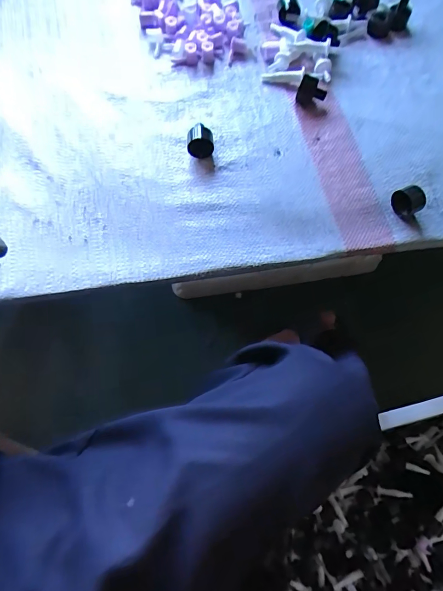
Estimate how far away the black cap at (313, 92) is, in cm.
49.0
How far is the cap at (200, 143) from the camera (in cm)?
45.1
